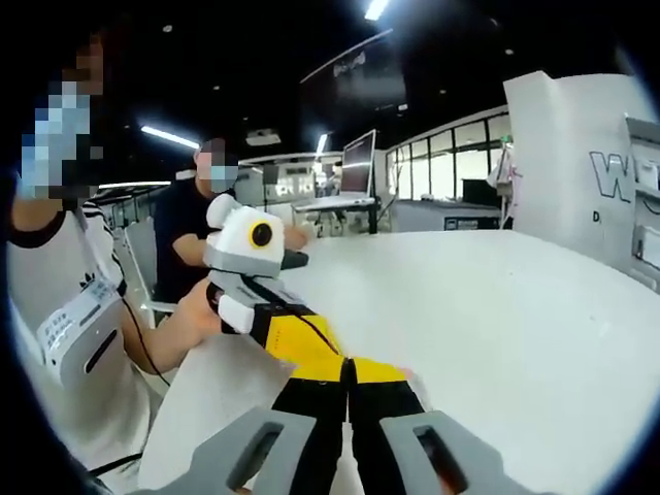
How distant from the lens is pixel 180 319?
0.210 meters

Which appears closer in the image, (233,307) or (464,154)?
(233,307)

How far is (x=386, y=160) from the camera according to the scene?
5.573 metres

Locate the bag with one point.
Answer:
(377, 371)

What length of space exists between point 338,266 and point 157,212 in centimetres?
59.7

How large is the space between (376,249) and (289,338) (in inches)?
20.16

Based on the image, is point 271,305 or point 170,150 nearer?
point 271,305

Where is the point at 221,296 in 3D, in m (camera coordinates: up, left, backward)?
(-0.033, 0.102, -0.162)

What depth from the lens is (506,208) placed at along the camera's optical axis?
237.8 cm

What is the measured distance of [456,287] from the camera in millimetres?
367

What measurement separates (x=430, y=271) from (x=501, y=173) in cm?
304.7

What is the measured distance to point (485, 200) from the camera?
2.922m

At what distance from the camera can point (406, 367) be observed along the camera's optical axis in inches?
7.93

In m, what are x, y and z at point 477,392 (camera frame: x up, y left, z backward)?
(-0.129, -0.130, -0.150)

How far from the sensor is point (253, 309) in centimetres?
15.5

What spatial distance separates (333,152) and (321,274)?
5.196 meters

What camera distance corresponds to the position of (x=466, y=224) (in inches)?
86.99
